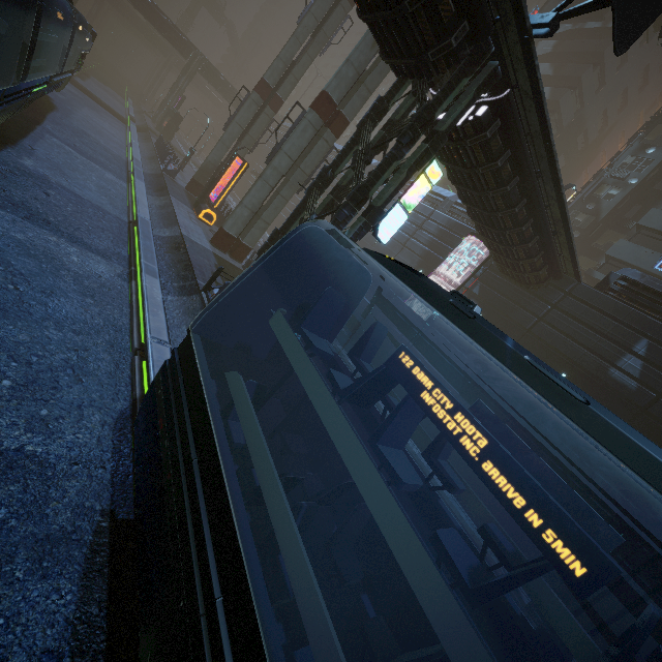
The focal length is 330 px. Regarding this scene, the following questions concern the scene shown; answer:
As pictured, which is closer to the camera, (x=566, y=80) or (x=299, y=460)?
(x=299, y=460)

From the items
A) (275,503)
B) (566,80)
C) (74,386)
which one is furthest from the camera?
(566,80)

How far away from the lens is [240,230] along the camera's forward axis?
760 inches

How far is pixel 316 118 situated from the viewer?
1758 centimetres

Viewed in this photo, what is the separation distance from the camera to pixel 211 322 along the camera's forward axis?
17.7 feet

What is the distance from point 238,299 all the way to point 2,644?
16.3 feet

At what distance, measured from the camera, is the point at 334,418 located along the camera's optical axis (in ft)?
10.5

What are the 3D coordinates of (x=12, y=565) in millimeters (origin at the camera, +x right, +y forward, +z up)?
(-4189, 4359, -3086)

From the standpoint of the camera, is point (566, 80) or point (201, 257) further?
point (566, 80)

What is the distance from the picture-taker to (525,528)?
197cm

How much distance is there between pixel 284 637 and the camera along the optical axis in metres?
3.43

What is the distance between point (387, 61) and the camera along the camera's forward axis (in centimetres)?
1049

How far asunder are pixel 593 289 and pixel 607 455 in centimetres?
1894

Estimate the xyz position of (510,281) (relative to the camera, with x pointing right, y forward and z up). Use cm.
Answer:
(1111, 2050, 304)

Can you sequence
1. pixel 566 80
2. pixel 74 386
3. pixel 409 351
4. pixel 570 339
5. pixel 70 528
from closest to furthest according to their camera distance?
pixel 409 351 < pixel 70 528 < pixel 74 386 < pixel 570 339 < pixel 566 80

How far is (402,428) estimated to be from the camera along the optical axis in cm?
329

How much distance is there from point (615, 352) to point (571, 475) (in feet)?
20.4

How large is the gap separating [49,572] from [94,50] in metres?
116

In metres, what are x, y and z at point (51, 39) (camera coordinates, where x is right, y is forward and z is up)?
(-10.50, 12.42, 10.93)

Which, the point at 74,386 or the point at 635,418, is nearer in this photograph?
the point at 74,386

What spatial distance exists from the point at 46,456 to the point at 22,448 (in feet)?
1.18

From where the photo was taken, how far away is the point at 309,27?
23828mm

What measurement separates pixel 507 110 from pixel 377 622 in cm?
1346
